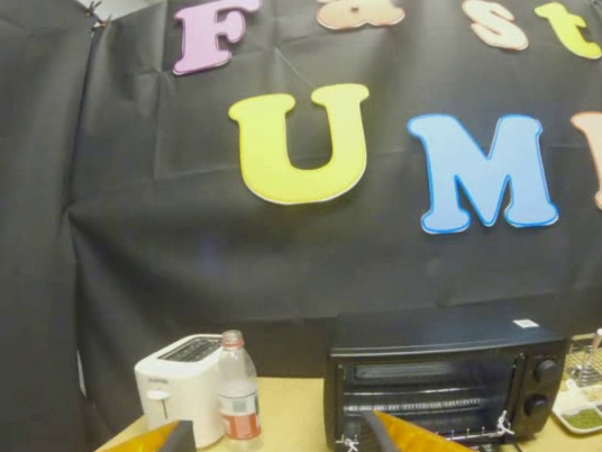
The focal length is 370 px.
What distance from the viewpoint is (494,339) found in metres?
0.438

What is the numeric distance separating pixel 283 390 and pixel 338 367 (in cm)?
35.5

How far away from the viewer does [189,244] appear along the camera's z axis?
2.848 ft

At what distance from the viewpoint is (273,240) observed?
2.806 ft

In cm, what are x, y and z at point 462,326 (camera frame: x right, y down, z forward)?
(26.5, 17.6, 52.0)

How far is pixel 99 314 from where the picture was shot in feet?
2.882

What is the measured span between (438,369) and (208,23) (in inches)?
51.98

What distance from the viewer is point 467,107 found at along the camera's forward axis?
83.6 cm

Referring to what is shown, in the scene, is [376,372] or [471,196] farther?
[471,196]

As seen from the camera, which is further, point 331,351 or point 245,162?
point 245,162

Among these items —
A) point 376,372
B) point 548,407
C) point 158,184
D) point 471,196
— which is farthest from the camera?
point 158,184

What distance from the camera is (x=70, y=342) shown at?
0.750 meters

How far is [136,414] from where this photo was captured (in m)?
0.867

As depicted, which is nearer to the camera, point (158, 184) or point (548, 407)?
point (548, 407)

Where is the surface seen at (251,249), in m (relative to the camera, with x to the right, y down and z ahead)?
(-0.120, 0.063, 0.859)

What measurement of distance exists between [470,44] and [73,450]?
66.50 inches

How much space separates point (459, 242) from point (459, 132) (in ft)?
1.034

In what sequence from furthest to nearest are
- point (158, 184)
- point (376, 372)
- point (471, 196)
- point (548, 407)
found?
1. point (158, 184)
2. point (471, 196)
3. point (376, 372)
4. point (548, 407)

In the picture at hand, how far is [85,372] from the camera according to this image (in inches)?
34.34

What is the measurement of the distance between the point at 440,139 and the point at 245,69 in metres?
0.590

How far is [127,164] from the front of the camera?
919 mm

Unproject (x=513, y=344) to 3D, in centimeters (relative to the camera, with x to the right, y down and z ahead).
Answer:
(29.8, 17.3, 40.7)

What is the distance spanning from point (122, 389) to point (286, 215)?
0.758 m
